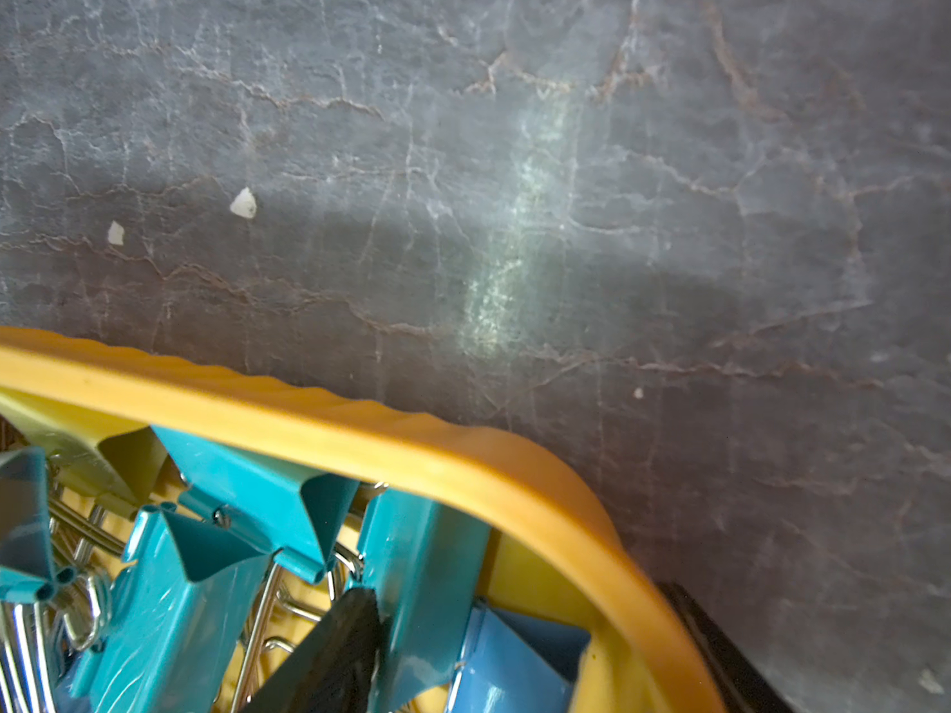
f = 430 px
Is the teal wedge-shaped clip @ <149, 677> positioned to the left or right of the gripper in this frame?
left
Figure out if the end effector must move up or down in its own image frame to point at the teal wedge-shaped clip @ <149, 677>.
down
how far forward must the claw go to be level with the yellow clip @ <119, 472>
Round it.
0.03 m
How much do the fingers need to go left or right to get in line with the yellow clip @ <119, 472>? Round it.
left 0.11 m
